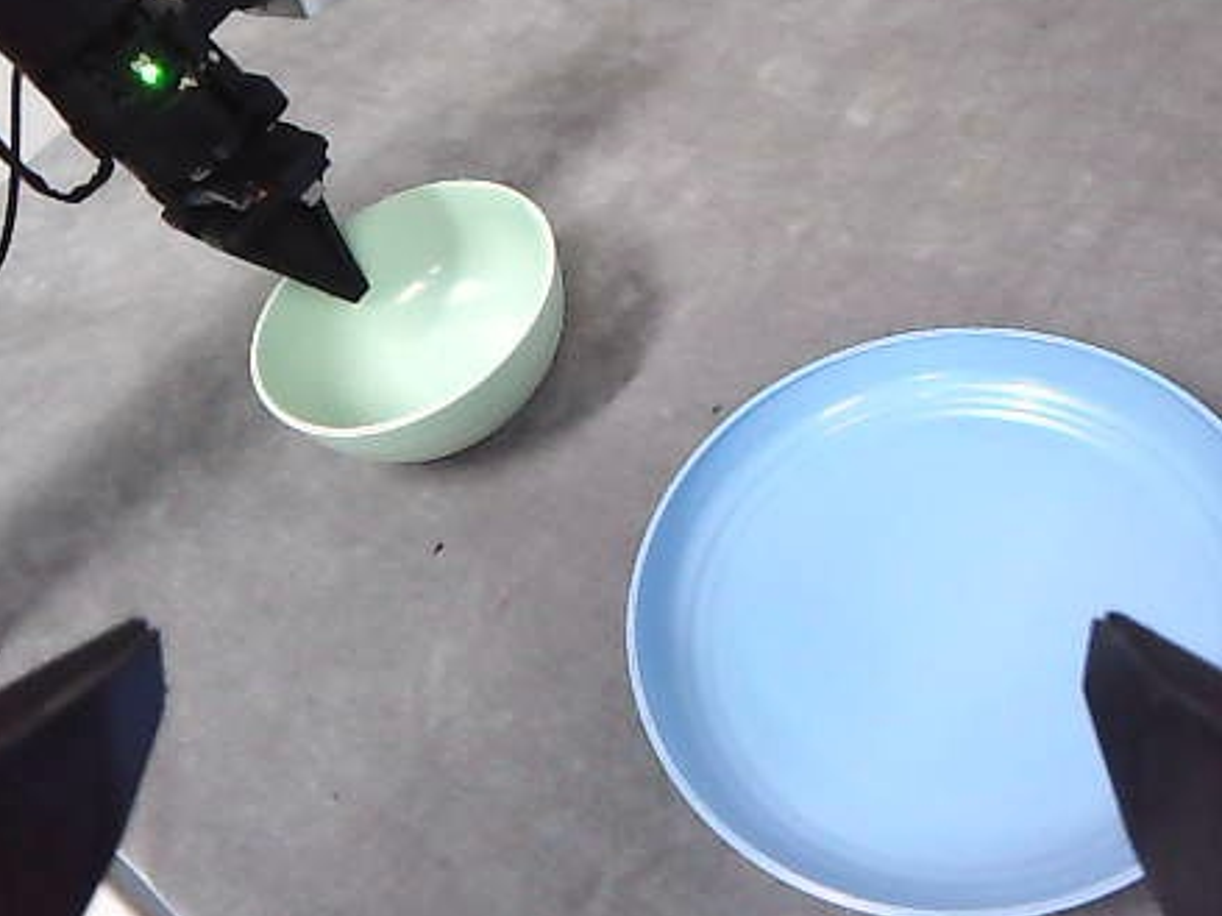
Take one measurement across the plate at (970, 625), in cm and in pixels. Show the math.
Physical size ≈ 19.8 cm
Opposite edges: (747, 858), (1167, 378)
Size in the image = √((1167 - 747)² + (858 - 378)²) = 638 px
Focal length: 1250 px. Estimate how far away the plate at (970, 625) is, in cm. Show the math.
Depth = focal length × physical size / size in the image = 1250 × 19.8 / 638 = 38.8 cm
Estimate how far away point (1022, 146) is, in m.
0.521
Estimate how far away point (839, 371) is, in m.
0.451
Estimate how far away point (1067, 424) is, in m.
0.422
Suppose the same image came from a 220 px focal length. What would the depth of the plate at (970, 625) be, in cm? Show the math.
Depth = focal length × physical size / size in the image = 220 × 19.8 / 638 = 6.8 cm
